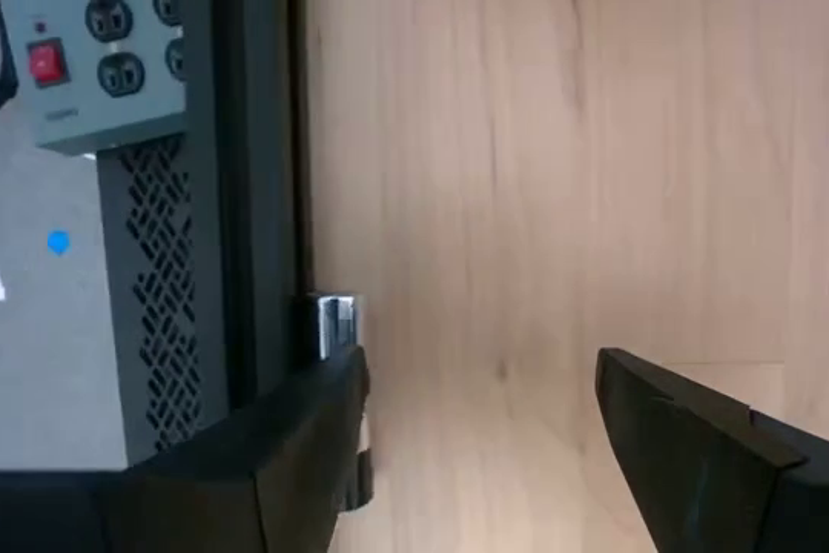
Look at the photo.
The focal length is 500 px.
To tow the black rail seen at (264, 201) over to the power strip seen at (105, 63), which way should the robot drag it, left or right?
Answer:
left
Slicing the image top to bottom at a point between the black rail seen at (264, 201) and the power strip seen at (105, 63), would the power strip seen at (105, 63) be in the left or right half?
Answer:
left
